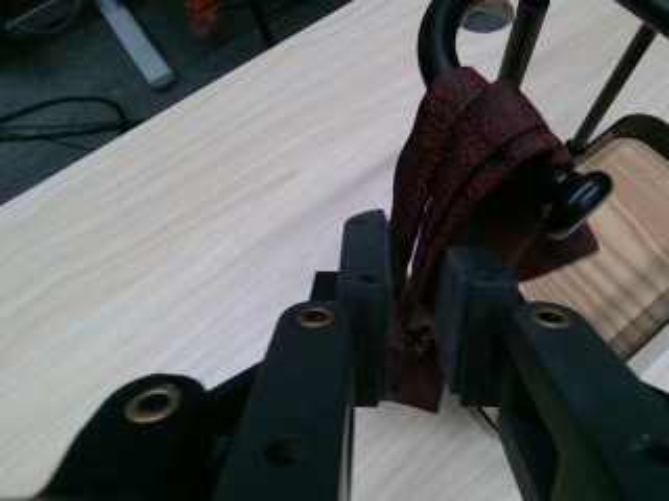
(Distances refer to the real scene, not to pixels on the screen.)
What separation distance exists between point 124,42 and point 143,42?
56mm

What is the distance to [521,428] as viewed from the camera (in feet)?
0.24

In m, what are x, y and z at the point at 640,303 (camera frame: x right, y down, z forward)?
(0.167, 0.029, 0.232)

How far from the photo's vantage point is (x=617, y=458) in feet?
0.15

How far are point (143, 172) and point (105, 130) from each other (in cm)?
106.5

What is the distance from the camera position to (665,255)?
0.789 feet

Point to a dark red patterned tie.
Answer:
(456,165)

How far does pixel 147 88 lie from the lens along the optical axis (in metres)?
1.30

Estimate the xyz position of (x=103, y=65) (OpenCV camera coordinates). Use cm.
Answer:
(-65.9, -53.2, 136.4)

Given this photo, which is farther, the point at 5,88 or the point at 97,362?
the point at 5,88

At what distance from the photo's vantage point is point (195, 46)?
134.2 cm

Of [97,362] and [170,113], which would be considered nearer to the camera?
[97,362]

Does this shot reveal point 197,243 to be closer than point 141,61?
Yes

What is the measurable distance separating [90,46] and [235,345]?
1.47 metres

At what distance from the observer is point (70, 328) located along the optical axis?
0.29m

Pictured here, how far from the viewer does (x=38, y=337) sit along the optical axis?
0.29 m

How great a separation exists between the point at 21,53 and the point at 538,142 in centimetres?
175.6

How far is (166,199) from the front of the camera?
322 mm
